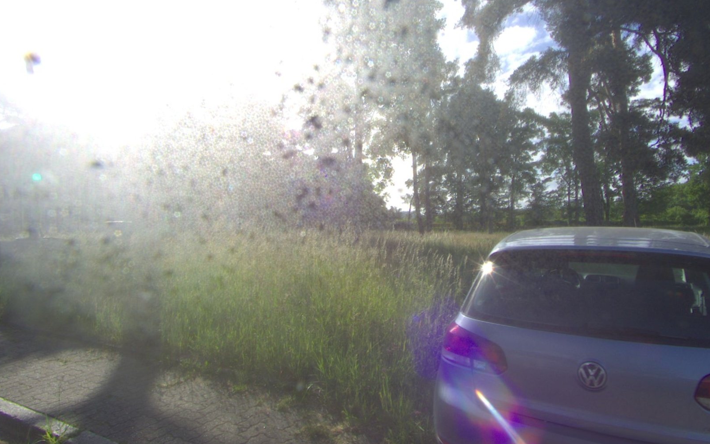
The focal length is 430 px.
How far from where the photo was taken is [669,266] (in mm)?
1971

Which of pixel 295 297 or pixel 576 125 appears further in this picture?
pixel 576 125

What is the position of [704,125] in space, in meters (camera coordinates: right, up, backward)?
(5.88, 1.57, -7.22)

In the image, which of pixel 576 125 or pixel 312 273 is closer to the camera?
pixel 312 273

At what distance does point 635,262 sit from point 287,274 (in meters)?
4.46

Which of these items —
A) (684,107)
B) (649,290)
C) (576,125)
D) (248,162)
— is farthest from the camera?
(248,162)

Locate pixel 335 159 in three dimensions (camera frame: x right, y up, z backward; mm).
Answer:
(-952, 2970, -21552)

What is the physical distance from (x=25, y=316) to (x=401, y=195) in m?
46.7

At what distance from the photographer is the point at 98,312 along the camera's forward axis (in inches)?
231

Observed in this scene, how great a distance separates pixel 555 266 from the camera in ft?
7.29

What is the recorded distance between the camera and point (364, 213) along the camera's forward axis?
70.7 ft

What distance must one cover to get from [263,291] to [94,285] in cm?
338

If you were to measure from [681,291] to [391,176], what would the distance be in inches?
789

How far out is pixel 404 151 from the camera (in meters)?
20.1

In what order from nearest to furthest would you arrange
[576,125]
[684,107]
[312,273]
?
[312,273], [684,107], [576,125]

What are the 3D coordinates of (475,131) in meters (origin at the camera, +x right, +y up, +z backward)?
(2.33, 1.68, -8.40)

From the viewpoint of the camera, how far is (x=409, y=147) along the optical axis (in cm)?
2020

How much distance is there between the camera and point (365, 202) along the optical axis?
23447mm

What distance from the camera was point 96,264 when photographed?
286 inches

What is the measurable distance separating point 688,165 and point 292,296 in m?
6.22

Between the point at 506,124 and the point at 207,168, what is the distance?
21.6 metres

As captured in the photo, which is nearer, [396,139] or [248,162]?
[396,139]

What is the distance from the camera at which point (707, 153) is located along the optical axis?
6.67 metres
